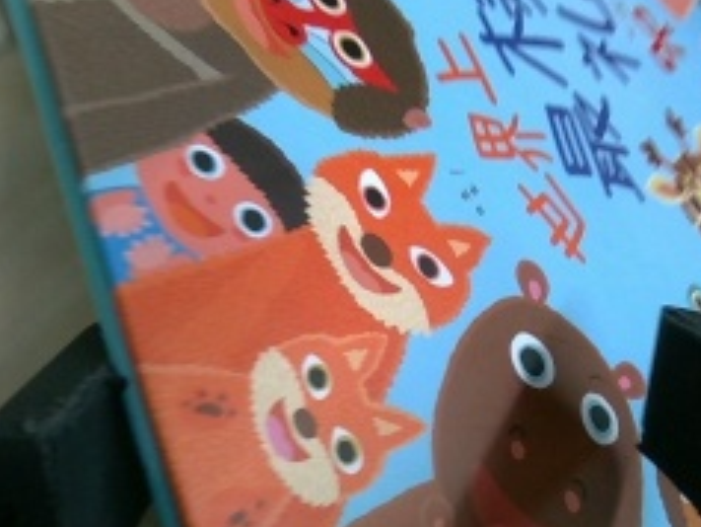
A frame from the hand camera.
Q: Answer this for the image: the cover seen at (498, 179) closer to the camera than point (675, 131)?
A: yes
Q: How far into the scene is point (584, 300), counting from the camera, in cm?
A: Point (584, 300) sits about 13.0 cm away.
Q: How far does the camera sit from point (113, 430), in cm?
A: I'd estimate 7.2 cm.
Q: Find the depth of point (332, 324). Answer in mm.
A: That's 88 mm.
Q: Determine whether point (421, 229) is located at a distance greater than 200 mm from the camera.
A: no
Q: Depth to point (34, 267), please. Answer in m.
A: Maybe 0.127 m.
